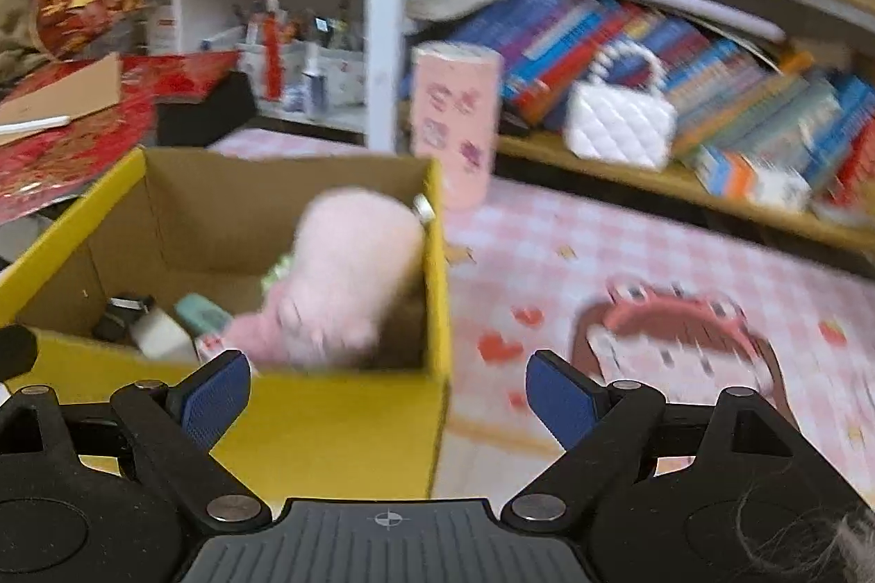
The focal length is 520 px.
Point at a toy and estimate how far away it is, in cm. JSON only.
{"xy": [359, 240], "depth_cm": 27.3}
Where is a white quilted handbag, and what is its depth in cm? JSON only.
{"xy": [617, 124], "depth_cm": 54.6}
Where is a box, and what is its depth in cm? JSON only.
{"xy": [178, 221], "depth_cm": 40.8}
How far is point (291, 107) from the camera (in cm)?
78.5
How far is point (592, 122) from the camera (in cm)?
55.3
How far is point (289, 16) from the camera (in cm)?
85.0
